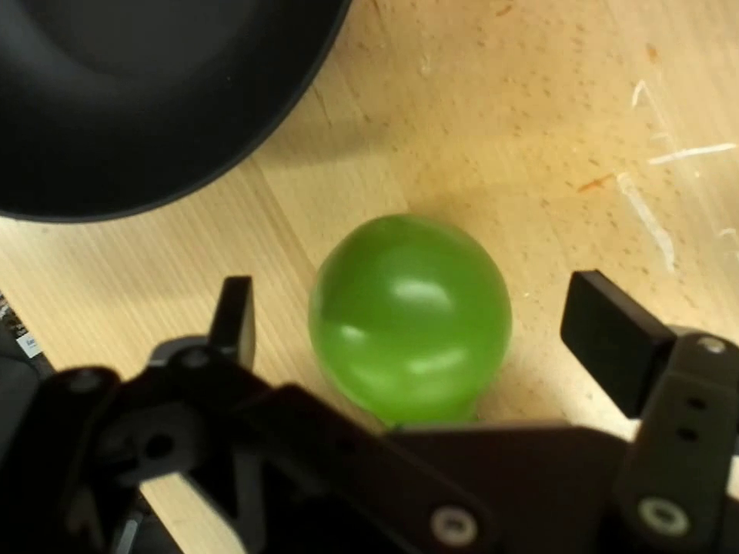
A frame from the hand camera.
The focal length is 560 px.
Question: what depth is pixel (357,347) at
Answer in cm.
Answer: It's 15.3 centimeters away.

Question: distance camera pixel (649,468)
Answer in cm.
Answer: 7.7 centimeters.

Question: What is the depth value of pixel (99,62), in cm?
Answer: About 20.5 centimeters from the camera.

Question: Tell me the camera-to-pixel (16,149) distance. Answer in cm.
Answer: Depth: 18.6 centimeters.

